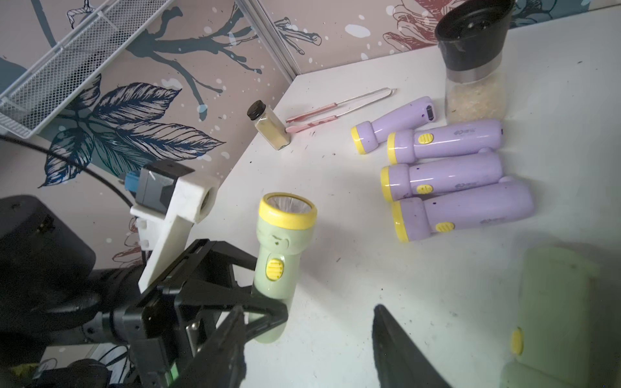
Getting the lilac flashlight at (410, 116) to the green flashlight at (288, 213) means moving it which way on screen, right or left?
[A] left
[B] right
A
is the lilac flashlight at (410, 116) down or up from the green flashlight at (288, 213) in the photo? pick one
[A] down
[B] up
B
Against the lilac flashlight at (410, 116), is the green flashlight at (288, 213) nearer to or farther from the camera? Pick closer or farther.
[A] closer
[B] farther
A
